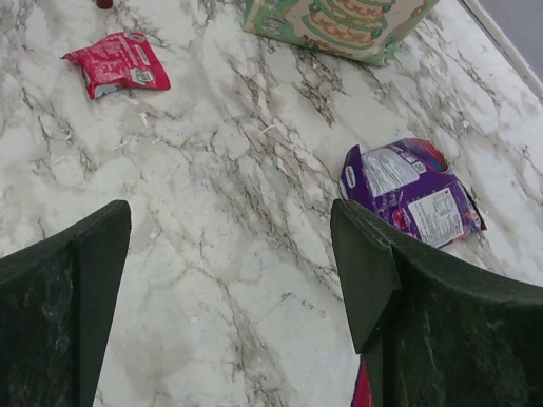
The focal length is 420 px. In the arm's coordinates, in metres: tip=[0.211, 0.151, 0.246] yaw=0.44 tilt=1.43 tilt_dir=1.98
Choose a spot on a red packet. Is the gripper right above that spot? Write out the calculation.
Red packet: pixel (122, 59)
Going straight down, the gripper lands at: (185, 322)
Offset right in the image ≈ -0.087 m
Offset up in the image ≈ 0.262 m
Image right, in the arm's axes = (cos(yaw), sin(yaw)) = (cos(0.44), sin(0.44)) = (0.905, 0.426)
Image up, in the arm's axes = (-sin(yaw), cos(yaw)) = (-0.426, 0.905)
Move = offset right × image right + offset up × image up = -0.087 × (0.905, 0.426) + 0.262 × (-0.426, 0.905) = (-0.190, 0.200) m
Target = tip + move = (0.211, 0.151) + (-0.190, 0.200) = (0.021, 0.351) m
Distance to move = √((-0.190)² + 0.200²) = 0.276 m
Lined up (within 0.02 m)? 0.276 ≥ 0.02, so no
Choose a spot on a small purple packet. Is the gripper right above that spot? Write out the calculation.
Small purple packet: pixel (403, 180)
Going straight down, the gripper lands at: (185, 322)
Offset right in the image ≈ 0.198 m
Offset up in the image ≈ 0.125 m
Image right, in the arm's axes = (cos(yaw), sin(yaw)) = (cos(0.44), sin(0.44)) = (0.905, 0.426)
Image up, in the arm's axes = (-sin(yaw), cos(yaw)) = (-0.426, 0.905)
Move = offset right × image right + offset up × image up = 0.198 × (0.905, 0.426) + 0.125 × (-0.426, 0.905) = (0.126, 0.197) m
Target = tip + move = (0.211, 0.151) + (0.126, 0.197) = (0.337, 0.348) m
Distance to move = √(0.126² + 0.197²) = 0.234 m
Lined up (within 0.02 m)? 0.234 ≥ 0.02, so no
